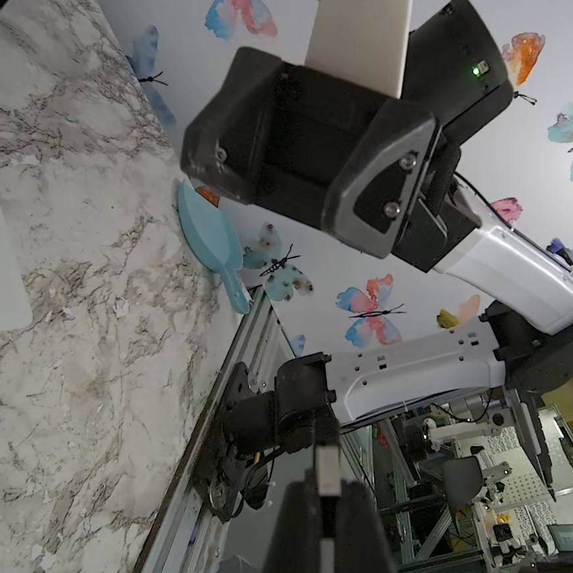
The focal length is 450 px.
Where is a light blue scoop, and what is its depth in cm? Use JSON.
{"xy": [212, 239], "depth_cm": 70.6}
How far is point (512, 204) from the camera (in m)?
0.741
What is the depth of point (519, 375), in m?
0.458
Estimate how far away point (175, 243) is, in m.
0.616
